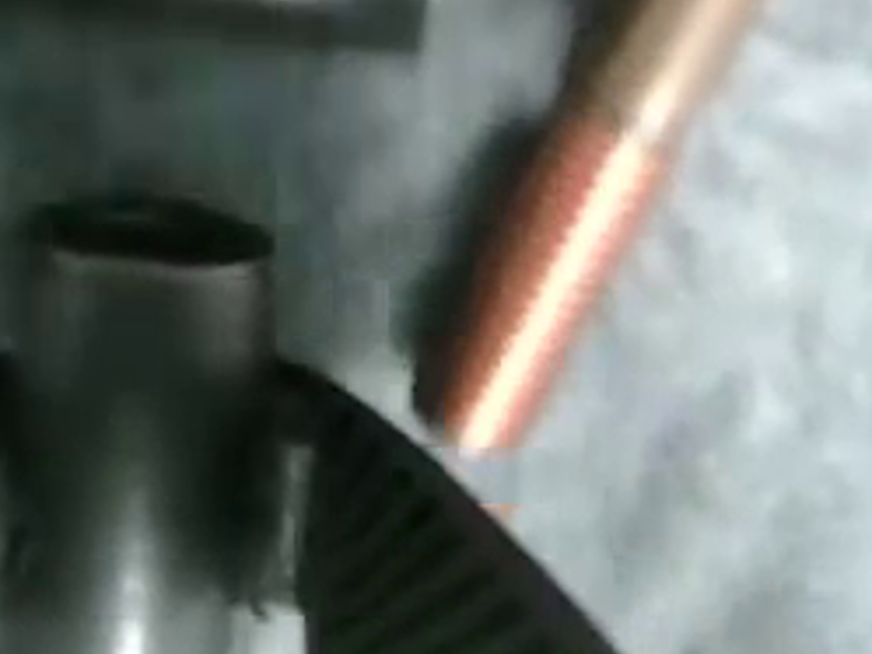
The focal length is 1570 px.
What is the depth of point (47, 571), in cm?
10.5
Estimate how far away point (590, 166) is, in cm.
10.9
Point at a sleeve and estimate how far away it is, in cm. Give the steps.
Pixel: (138, 603)
Endpoints: (0, 459), (258, 481)
Apparent size = sqrt((258 - 0)**2 + (481 - 459)**2) = 259 px
Physical size ~ 1.8 cm
Depth = focal length * physical size / apparent size = 1570 * 1.8 / 259 = 10.9 cm
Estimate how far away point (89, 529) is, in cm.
10.4
